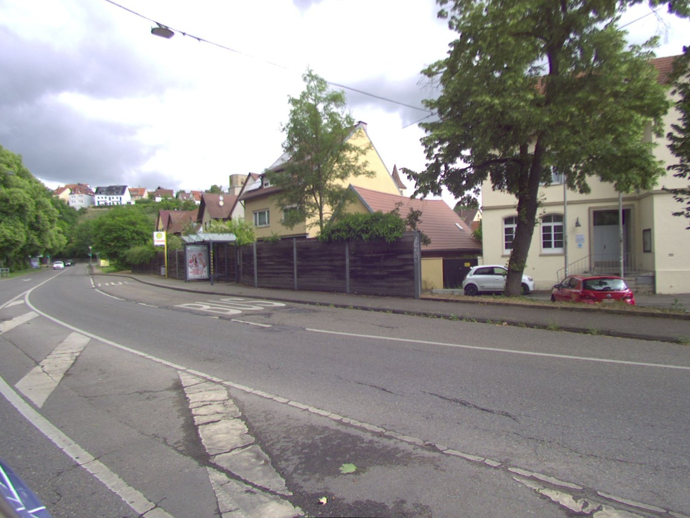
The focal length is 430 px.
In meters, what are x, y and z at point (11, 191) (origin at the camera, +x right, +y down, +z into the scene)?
(-37.56, -7.43, 48.31)

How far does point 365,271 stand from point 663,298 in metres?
13.6

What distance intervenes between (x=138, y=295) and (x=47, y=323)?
9987 mm

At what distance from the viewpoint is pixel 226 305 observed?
14637 mm

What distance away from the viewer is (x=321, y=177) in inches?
669

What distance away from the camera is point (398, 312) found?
11.2 metres

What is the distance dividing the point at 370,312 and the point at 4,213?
183 ft

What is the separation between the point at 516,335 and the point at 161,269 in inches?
1298

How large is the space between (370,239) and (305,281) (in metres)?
3.90

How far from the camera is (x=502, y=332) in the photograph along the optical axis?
8.45m

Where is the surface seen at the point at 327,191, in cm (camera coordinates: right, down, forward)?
(-64, -242, 1579)

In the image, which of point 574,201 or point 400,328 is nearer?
point 400,328

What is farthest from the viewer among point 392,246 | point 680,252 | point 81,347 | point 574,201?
point 574,201

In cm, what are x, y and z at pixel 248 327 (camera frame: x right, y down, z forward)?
(-232, 159, 1034)

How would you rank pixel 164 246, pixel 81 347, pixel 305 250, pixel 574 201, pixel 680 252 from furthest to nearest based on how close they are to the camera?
pixel 164 246 → pixel 574 201 → pixel 680 252 → pixel 305 250 → pixel 81 347

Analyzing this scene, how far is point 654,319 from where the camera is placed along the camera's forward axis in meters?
8.62

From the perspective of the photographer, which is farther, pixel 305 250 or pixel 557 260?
pixel 557 260

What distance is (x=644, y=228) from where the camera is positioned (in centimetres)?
2149

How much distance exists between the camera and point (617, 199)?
2233 centimetres

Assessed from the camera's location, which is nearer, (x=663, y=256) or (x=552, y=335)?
(x=552, y=335)

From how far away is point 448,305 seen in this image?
1180 centimetres

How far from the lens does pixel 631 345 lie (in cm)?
700

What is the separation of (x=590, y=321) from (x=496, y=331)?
1.85 m
